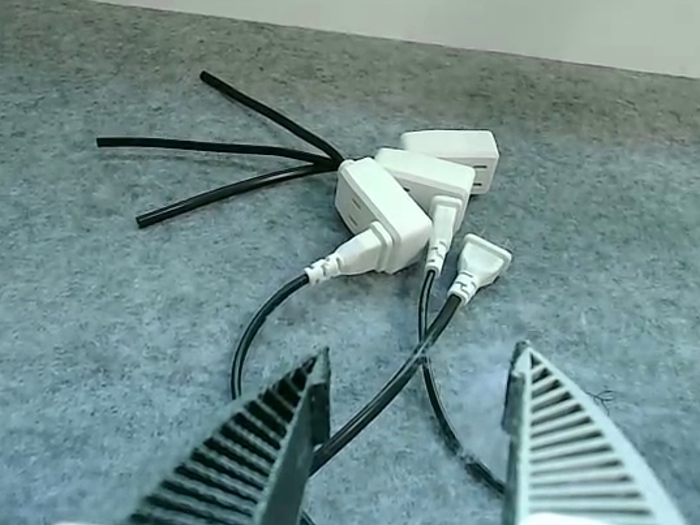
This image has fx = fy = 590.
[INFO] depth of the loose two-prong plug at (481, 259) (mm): 258
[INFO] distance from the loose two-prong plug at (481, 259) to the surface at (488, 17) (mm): 233
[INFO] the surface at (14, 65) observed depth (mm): 330
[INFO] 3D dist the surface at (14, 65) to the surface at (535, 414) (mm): 342
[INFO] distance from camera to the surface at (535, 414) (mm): 101
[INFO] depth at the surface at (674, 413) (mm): 230
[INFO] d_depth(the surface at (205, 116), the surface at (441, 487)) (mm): 128
